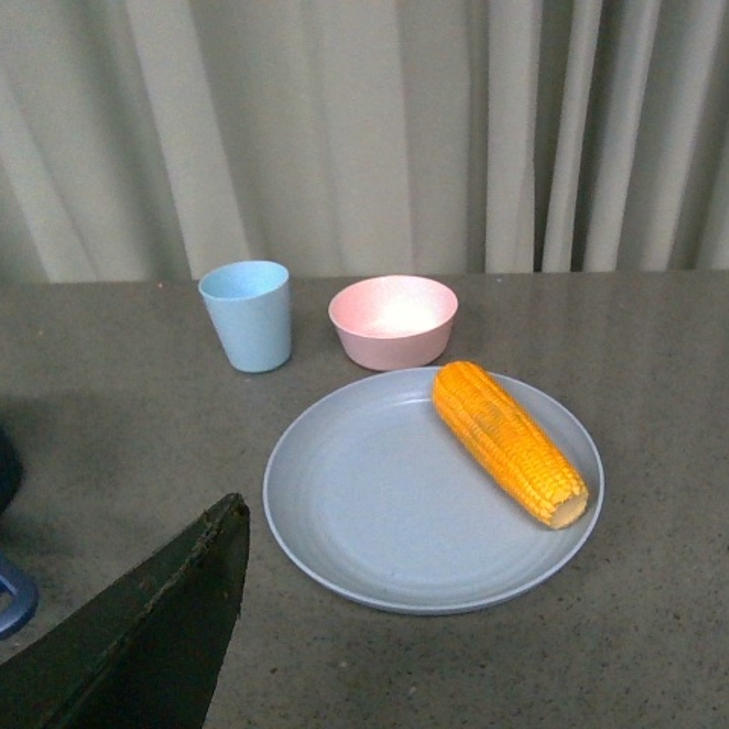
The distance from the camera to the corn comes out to 16.0 in.
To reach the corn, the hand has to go right.
